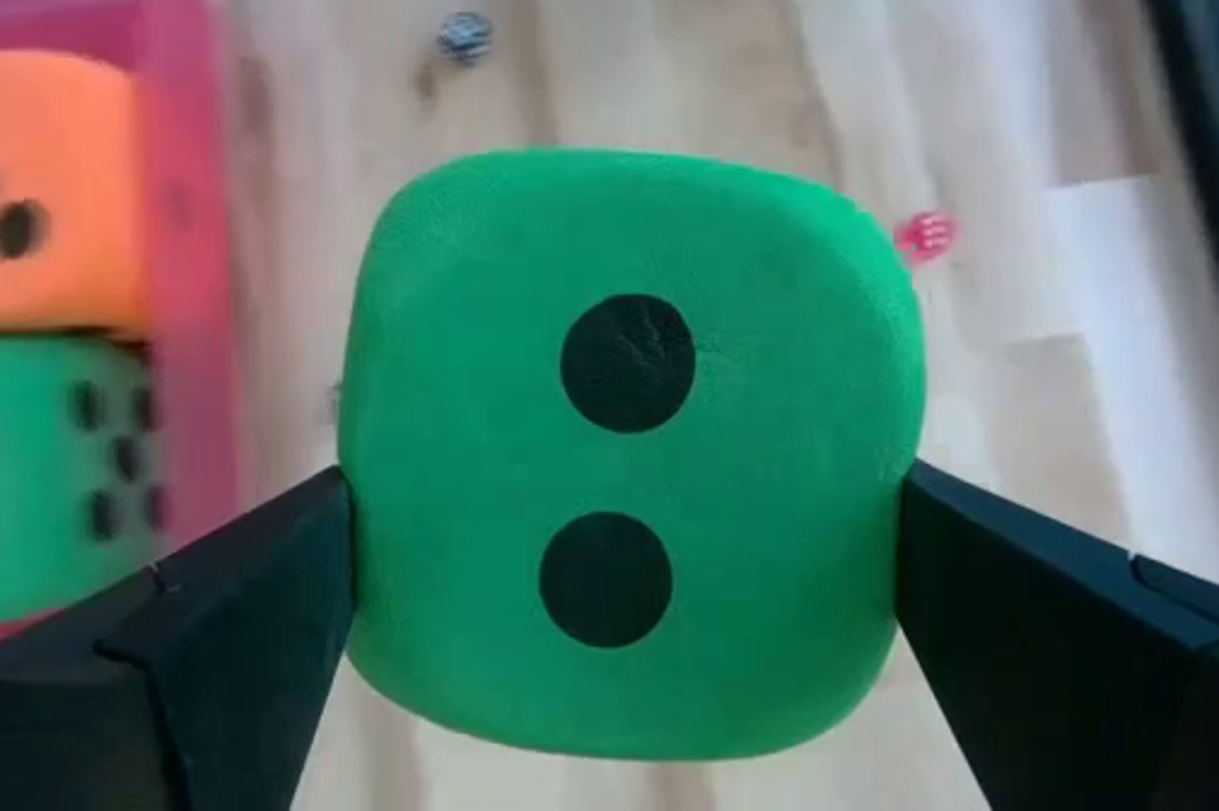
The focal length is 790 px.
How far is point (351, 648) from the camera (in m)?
0.102
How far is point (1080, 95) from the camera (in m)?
0.297
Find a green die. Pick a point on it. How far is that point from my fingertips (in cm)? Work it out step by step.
Where the fingertips would meet: pixel (636, 506), depth ≈ 10.9 cm
Green die: pixel (626, 435), depth ≈ 9.8 cm
Forward = object depth − fingertip depth = 9.8 − 10.9 = -1.1 cm
Right of the fingertips ≈ -0.2 cm
Down from the fingertips ≈ -1.1 cm
Distance = √(forward² + right² + down²) = √((-1.1)² + (-0.2)² + (-1.1)²) = 1.6 cm
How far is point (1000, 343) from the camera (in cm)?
28.7
